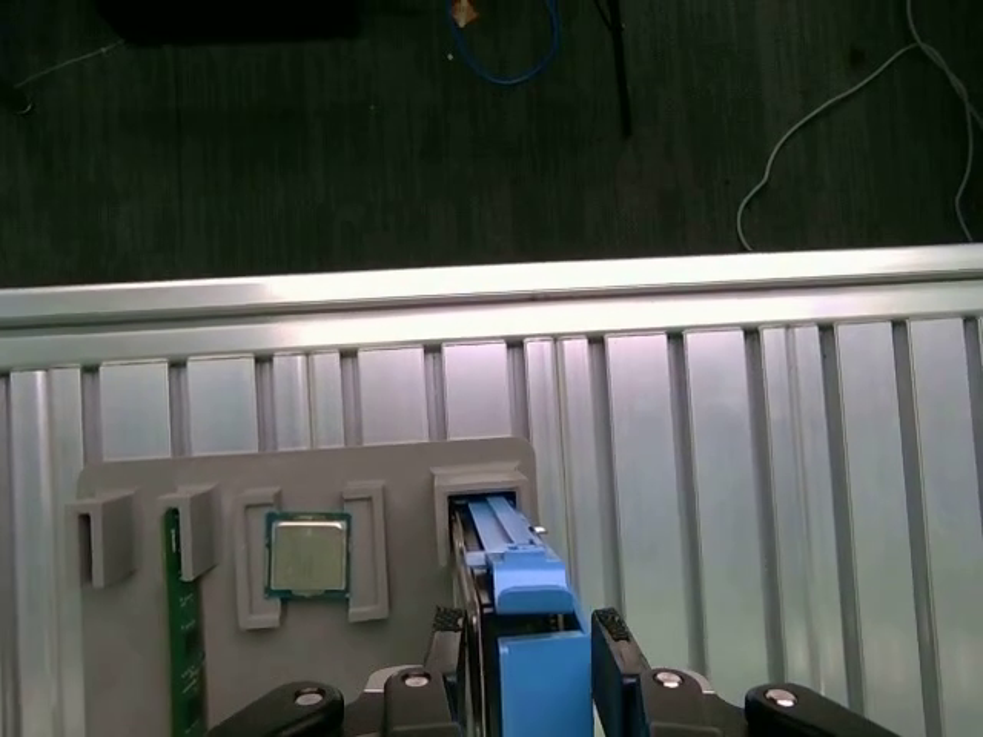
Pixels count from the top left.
- From this photo, how wide is the CPU chip? No need to be exact. Don't use digits.
- Thirty-five millimetres
- how far is it the disk near (x=513, y=591) to the grey holder tray near (x=139, y=674)
No need to be exact. Don't use digits.
- Two hundred twenty-two millimetres
